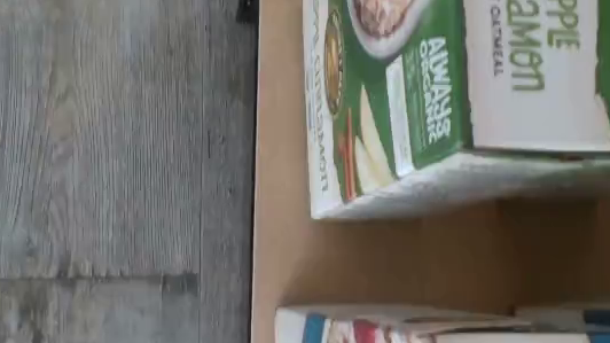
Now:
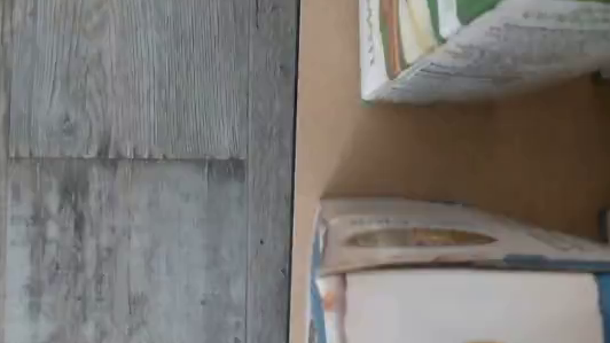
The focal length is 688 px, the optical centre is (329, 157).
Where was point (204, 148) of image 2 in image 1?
[159, 265]
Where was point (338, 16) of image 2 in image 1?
[289, 149]
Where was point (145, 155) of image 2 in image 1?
[102, 273]
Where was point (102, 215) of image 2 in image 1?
[60, 332]
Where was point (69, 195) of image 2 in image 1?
[28, 314]
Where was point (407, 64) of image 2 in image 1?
[363, 193]
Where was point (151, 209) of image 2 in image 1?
[108, 324]
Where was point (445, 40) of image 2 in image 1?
[400, 178]
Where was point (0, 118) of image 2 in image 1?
out of view
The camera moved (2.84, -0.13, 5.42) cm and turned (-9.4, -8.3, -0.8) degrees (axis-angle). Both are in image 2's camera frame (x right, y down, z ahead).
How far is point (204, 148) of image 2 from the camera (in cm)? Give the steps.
Same point in image 1: (159, 265)
Lens distortion: small
With the camera's turn undone = (159, 265) rotated by (9.4, 8.3, 0.8) degrees = (263, 148)
Disparity in x = 263 − 204 = 59 px
Pixels from centre = 263 − 329 = -66 px
Depth = (focal length × move right − pixels from centre × move ahead) ÷ disparity = (688 × 2.84 − (-66) × 5.42) ÷ 59 = (1953.92 − (-357.72)) ÷ 59 = 2311.64 ÷ 59 = 39.2 cm
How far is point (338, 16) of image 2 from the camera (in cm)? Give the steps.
Same point in image 1: (289, 149)
Lens distortion: small
With the camera's turn undone = (289, 149) rotated by (9.4, 8.3, 0.8) degrees = (390, 35)
Disparity in x = 390 − 338 = 52 px
Pixels from centre = 390 − 329 = 61 px
Depth = (focal length × move right − pixels from centre × move ahead) ÷ disparity = (688 × 2.84 − 61 × 5.42) ÷ 52 = (1953.92 − 330.62) ÷ 52 = 1623.3 ÷ 52 = 31.2 cm
